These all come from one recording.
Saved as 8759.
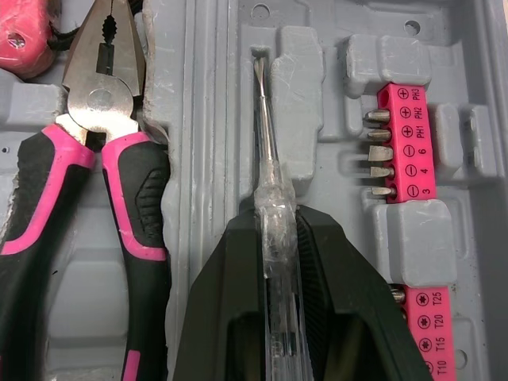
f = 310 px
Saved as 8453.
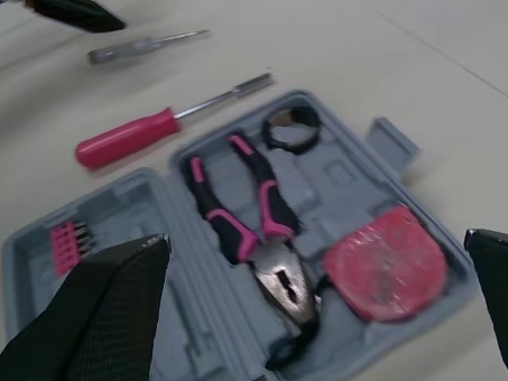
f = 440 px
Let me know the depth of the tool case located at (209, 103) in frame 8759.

111 mm

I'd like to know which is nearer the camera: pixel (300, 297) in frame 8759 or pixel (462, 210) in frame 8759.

pixel (300, 297) in frame 8759

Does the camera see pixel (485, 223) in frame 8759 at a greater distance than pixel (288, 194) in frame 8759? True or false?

true

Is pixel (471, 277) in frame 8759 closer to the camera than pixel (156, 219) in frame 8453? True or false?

true

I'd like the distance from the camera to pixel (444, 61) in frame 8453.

353 mm

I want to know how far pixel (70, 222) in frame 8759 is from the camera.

107 mm

